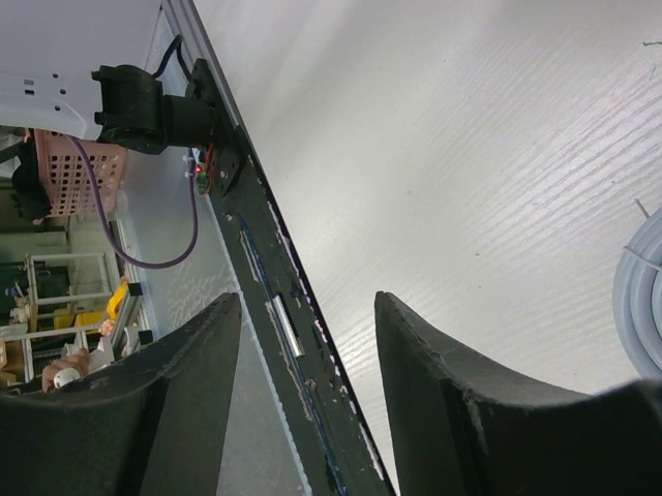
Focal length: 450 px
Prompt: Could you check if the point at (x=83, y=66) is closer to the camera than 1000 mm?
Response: yep

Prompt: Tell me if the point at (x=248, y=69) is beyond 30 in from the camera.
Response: nope

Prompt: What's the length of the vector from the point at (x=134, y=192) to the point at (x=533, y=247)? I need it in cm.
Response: 82.7

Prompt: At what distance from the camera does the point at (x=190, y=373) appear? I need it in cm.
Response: 8.7

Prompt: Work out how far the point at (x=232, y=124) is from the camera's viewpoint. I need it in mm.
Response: 539

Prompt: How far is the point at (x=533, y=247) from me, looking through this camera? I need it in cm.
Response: 26.1

